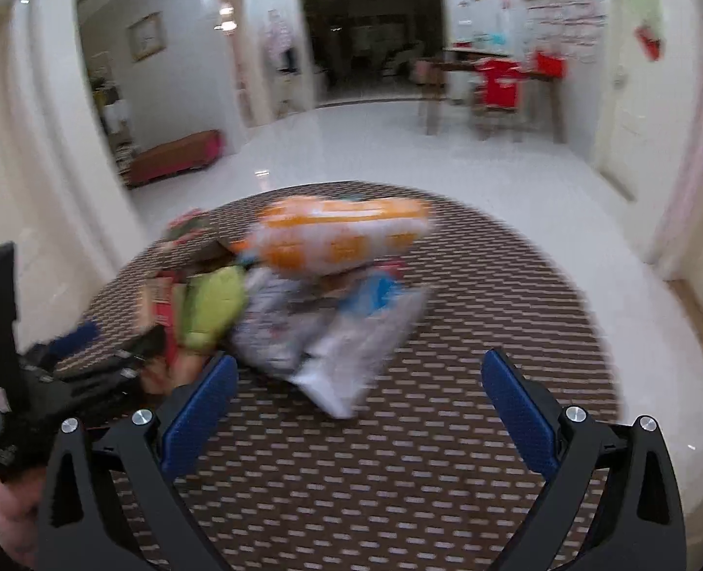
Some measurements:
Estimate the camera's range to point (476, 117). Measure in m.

Roughly 2.774 m from the viewpoint.

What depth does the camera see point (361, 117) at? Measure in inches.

That's 133.5 in.

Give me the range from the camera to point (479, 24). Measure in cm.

274.0 cm.

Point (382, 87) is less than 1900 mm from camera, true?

no

